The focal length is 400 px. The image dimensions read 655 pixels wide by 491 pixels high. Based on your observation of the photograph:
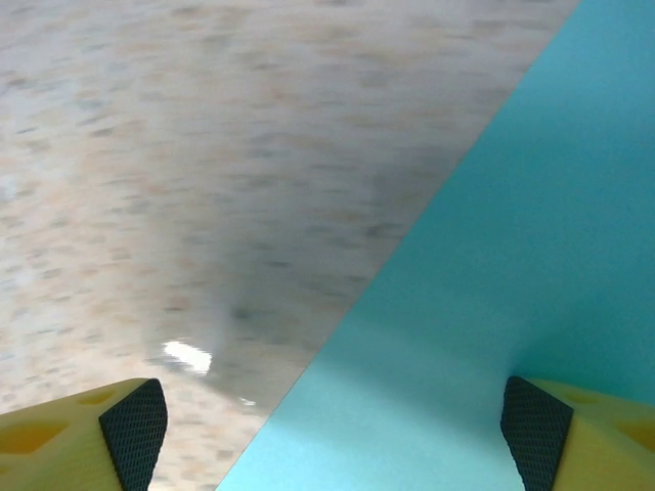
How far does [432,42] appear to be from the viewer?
0.087 m

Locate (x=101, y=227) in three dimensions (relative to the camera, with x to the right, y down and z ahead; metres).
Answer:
(-0.064, -0.006, 0.112)

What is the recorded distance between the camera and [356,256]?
0.097 metres

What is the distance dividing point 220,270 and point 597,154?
0.091 metres

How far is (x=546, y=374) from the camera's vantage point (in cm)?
9.1

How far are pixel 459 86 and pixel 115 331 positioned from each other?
4.42 inches

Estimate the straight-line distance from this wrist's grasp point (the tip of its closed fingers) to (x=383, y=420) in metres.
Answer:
0.017

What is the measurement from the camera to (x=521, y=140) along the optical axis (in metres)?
0.086

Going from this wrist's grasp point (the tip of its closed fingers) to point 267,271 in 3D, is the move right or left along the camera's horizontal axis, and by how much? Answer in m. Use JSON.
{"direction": "left", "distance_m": 0.017}

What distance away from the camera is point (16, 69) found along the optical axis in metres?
0.112

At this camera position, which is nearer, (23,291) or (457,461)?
(457,461)

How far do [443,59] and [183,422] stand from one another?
116 mm

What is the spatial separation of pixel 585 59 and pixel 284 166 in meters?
0.068

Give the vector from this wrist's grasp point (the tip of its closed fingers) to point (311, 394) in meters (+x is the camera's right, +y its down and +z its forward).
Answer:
(-0.006, 0.003, 0.011)

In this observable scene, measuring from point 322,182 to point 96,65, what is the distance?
0.070m

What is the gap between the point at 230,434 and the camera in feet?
0.365

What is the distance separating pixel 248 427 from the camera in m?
0.110

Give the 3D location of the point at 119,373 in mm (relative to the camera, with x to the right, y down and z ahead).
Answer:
(-62, 37, 117)

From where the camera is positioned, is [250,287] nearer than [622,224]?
No

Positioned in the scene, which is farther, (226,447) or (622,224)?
(226,447)

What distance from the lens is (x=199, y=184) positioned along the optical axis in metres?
0.104

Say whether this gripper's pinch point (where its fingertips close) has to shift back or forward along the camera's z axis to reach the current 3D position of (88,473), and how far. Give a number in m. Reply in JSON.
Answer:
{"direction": "back", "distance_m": 0.027}

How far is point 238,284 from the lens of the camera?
105mm

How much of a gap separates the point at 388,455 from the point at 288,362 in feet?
0.114

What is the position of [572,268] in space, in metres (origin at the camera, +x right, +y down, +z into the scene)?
(0.053, 0.004, 0.086)
